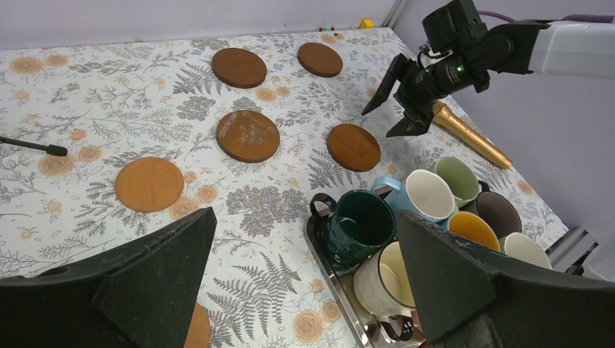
Query: To blur out the part of the flowery cloth @ (127, 101) for privacy, which half of the image can stay sharp, right or left?
Result: right
Query: Which image direction, left or right, takes a centred tool toward the gold microphone?
Result: right
Query: If someone looks at this photo as it is, which side, left or right, should they search for the gold microphone?
Result: right
